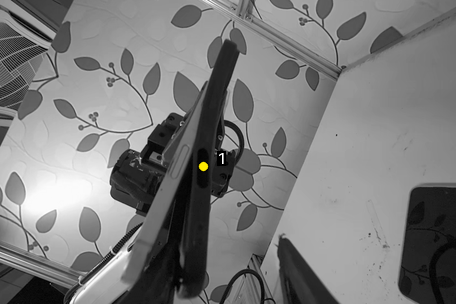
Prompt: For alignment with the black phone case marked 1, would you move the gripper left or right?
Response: left

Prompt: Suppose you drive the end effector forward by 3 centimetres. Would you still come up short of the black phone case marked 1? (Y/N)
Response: N.

